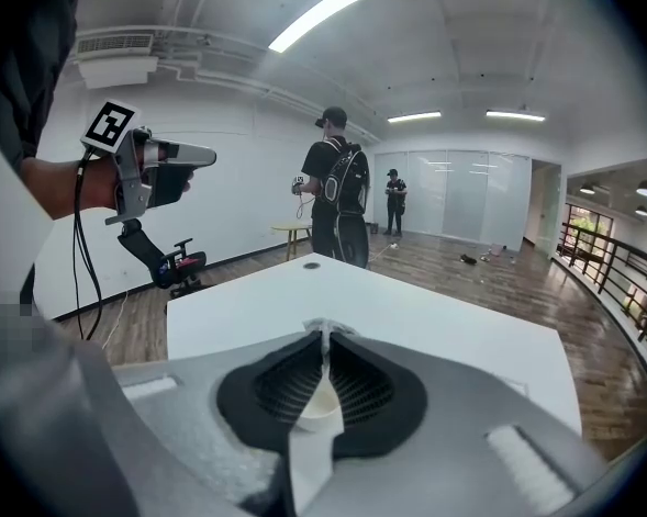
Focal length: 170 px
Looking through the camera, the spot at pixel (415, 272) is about 6.8 ft away.
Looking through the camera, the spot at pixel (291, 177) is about 9.6 ft away.
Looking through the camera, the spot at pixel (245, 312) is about 1.2 ft away.
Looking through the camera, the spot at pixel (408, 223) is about 14.2 ft away.
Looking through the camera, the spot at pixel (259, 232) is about 9.1 ft away.
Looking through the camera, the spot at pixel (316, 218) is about 3.9 ft away.
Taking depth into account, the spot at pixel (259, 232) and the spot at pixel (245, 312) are 8.7 ft apart.
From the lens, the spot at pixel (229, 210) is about 7.6 ft away.
